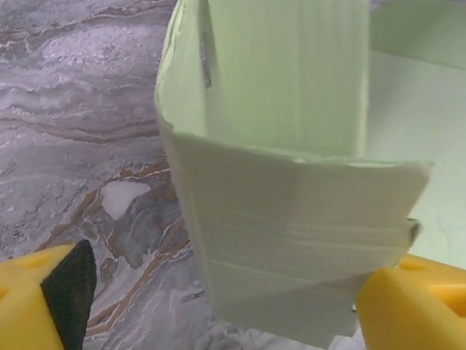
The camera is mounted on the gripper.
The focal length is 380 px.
gripper has to go right for the pale green rectangular paper box at 301,171?
A) No B) Yes
B)
What is the vertical displacement of the pale green rectangular paper box at 301,171 from the gripper axis in the end effector's frame?
A) up 39 millimeters B) down 39 millimeters
A)
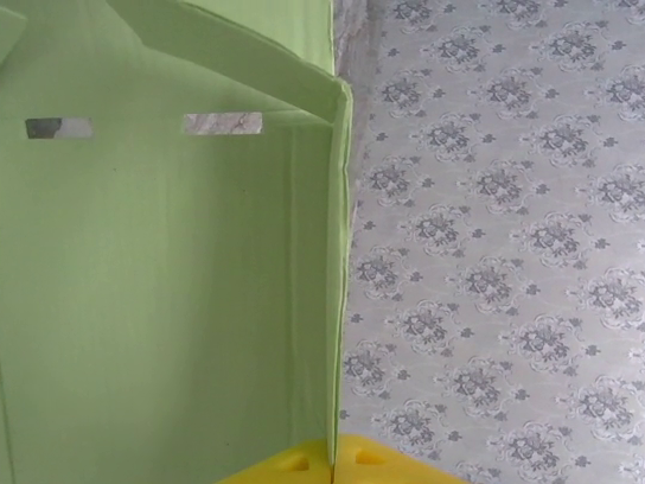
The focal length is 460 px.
gripper has to go right for the pale green rectangular paper box at 146,272?
A) Yes B) No
B)
What is the vertical displacement of the pale green rectangular paper box at 146,272 from the gripper axis in the end effector's frame?
A) down 20 millimeters B) up 20 millimeters
B)
